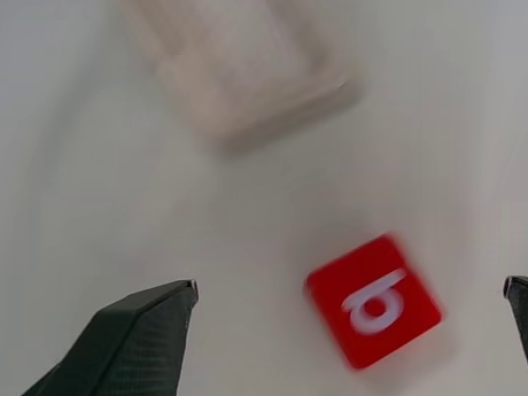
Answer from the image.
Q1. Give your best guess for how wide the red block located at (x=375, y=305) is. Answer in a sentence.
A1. I'd put it at 0.031 metres.

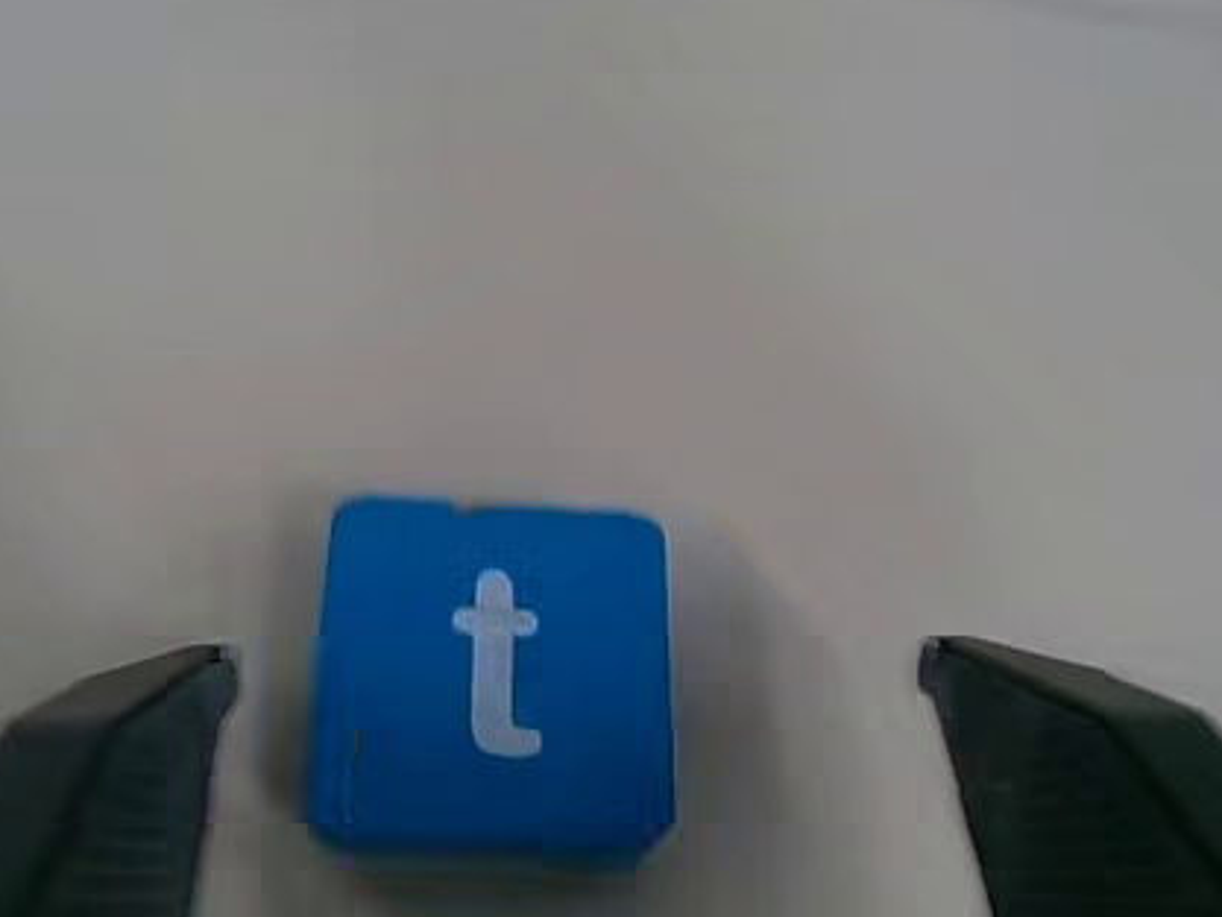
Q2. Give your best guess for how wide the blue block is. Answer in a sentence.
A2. I'd put it at 0.032 metres.

